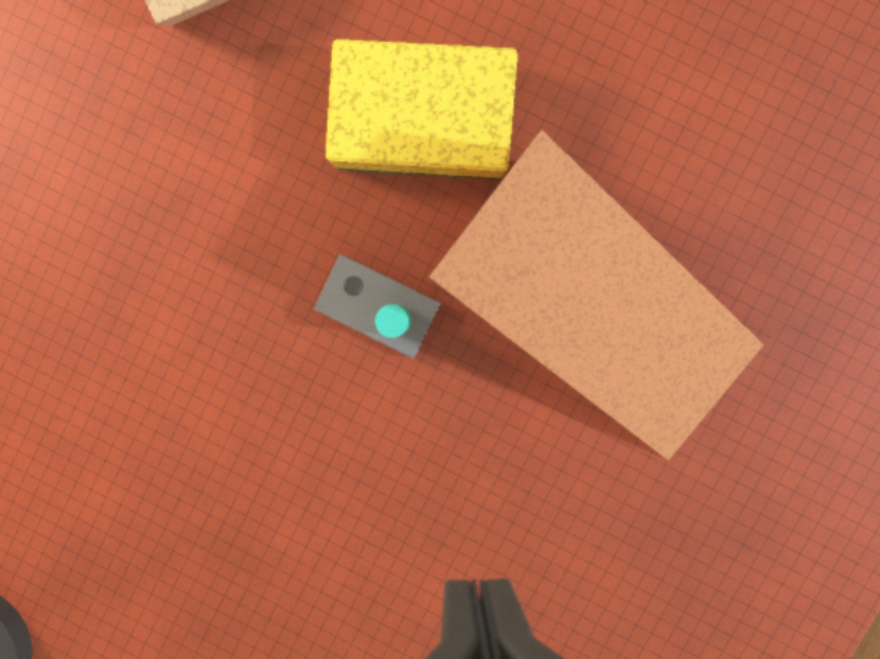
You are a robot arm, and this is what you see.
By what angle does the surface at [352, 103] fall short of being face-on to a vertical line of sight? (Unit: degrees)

0 deg

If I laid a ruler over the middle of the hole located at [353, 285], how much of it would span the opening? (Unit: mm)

13 mm

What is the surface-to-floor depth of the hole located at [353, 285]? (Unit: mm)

6 mm

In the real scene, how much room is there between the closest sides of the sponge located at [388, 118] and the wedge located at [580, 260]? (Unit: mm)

4 mm

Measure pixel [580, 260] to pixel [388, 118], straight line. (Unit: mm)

137 mm

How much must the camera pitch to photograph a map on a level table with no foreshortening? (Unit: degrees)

3 deg

